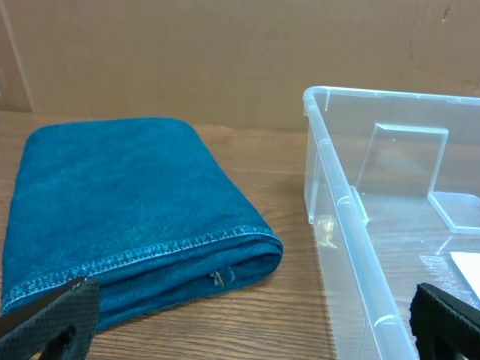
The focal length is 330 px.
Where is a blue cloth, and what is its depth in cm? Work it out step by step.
Position in the image: (131, 216)
Edge pixels: (7, 230), (260, 216)
Span in the image = √((260 - 7)² + (230 - 216)²) = 253 px
Physical span ≈ 22.0 cm
Distance from the camera = focal length · physical span / span in the image = 330 · 22.0 / 253 = 28.7 cm
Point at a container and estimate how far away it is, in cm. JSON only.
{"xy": [438, 186], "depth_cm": 43.3}
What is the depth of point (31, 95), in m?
0.599
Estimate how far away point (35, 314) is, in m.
0.070
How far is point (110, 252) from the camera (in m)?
0.242
